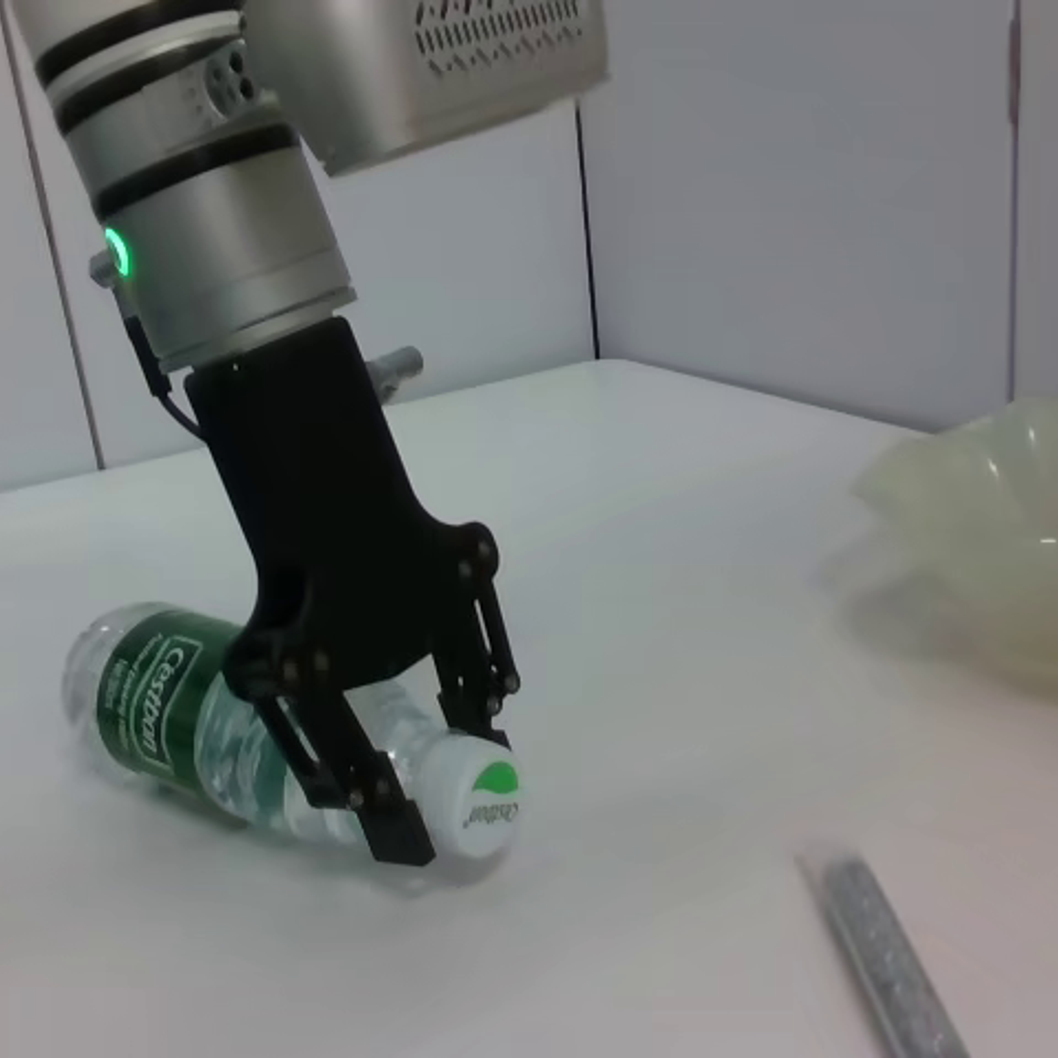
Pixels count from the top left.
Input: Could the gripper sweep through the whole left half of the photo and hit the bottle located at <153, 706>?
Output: yes
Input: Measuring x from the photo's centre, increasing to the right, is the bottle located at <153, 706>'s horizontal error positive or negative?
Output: negative
